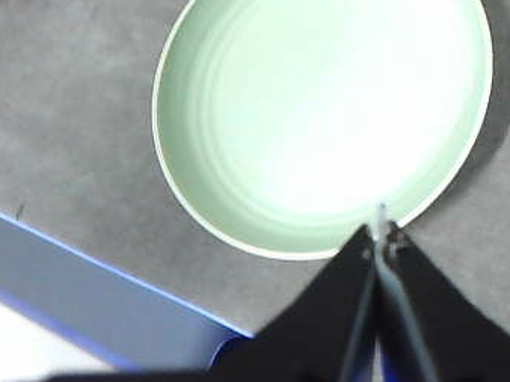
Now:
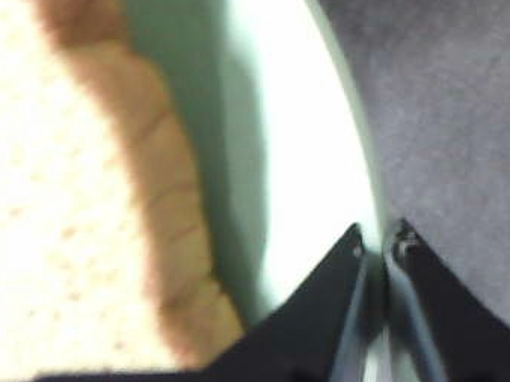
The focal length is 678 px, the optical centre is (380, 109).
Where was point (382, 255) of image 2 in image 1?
on the gripper
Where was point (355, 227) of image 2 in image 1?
on the gripper
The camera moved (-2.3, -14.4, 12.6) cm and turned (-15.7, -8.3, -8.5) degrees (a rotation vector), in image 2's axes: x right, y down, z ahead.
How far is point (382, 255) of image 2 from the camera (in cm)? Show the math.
In image 1: it moves with the camera, so can't triangulate
Depth ≈ 11.6 cm
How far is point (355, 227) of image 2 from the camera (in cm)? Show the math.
In image 1: it moves with the camera, so can't triangulate
Depth ≈ 12.7 cm
